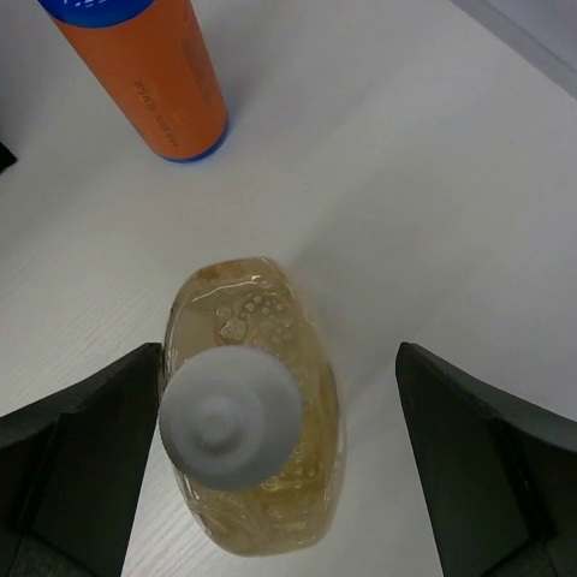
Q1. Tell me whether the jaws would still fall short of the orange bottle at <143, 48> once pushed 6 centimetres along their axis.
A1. yes

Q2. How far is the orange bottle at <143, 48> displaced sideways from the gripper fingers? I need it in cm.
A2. left by 5.5 centimetres

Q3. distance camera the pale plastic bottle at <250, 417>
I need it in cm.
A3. about 9.2 centimetres

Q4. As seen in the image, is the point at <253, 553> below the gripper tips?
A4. yes

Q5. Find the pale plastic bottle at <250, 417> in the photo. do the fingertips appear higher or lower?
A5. higher

